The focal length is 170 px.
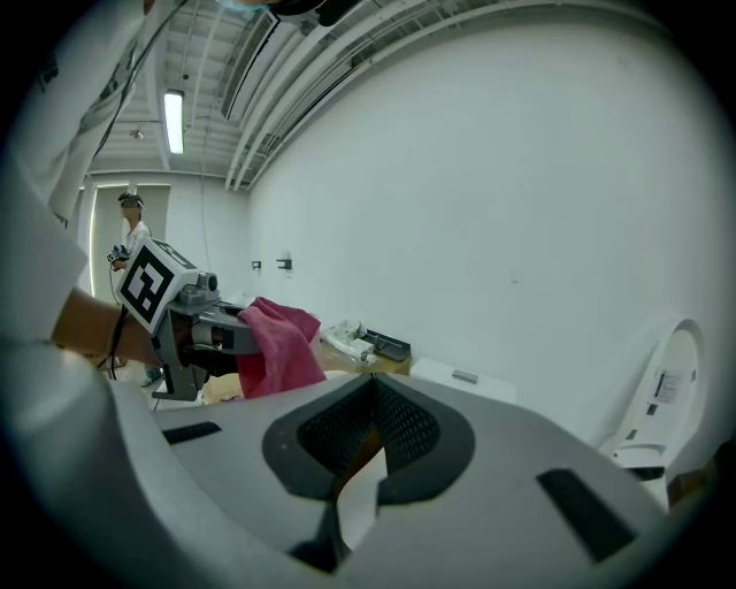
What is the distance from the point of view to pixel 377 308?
928mm

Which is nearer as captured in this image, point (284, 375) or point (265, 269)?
point (284, 375)

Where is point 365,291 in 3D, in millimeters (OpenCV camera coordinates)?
(-38, 11, 979)

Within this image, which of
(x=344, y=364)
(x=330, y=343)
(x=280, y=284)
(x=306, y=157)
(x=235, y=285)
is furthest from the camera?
(x=235, y=285)

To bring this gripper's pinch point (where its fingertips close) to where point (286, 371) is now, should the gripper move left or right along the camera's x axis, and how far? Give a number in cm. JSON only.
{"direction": "left", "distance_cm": 7.8}

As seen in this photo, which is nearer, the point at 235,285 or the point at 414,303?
the point at 414,303

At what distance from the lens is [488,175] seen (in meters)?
0.52

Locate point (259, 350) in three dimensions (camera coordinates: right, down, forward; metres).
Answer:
(-0.115, 0.062, 0.153)

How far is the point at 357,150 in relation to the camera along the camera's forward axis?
917 millimetres

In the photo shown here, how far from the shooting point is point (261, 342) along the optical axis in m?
0.14

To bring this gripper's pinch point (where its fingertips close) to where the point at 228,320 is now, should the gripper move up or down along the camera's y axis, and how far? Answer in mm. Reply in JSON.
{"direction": "up", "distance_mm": 22}

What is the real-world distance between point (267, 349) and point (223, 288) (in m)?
3.67

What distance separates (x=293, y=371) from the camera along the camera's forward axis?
0.16 m

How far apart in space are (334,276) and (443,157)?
0.92 m

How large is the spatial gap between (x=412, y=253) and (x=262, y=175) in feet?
9.38

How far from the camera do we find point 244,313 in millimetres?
155

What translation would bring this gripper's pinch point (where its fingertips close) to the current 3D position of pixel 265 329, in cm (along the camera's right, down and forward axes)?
(-9.6, -1.4, 4.4)

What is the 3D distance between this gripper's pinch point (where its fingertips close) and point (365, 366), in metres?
0.69

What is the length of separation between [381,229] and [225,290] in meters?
3.35

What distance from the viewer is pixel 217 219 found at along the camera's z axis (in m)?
2.48

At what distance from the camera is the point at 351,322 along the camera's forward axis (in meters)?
1.05

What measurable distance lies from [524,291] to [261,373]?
73.1cm

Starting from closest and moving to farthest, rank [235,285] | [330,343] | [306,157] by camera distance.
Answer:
[330,343] < [306,157] < [235,285]

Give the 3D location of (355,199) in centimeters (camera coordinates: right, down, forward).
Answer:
(-9.5, -53.6, 96.1)

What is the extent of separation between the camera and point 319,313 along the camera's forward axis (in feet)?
4.31

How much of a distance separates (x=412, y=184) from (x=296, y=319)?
0.80 m

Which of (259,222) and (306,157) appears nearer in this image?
(306,157)
